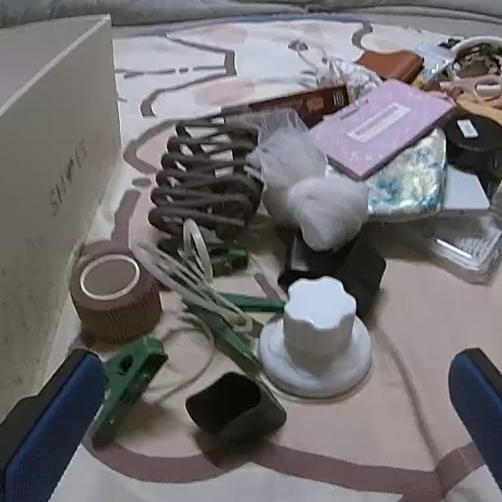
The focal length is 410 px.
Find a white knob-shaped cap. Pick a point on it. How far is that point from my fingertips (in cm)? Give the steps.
Where the fingertips would meet: at (272, 344), depth ≈ 13.1 cm
White knob-shaped cap: at (319, 313), depth ≈ 16.0 cm
Forward = object depth - fingertip depth = 16.0 - 13.1 = 2.9 cm
Right of the fingertips ≈ 1.8 cm
Down from the fingertips ≈ -0.5 cm
Total distance = sqrt(forward^2 + right^2 + down^2) = sqrt(2.9^2 + 1.8^2 + (-0.5)^2) = 3.4 cm
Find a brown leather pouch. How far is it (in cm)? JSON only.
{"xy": [402, 64], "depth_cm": 35.4}
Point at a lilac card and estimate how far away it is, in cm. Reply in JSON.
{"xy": [394, 115], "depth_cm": 27.1}
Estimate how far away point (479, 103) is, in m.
0.310
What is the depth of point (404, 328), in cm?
19.1
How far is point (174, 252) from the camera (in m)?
0.228
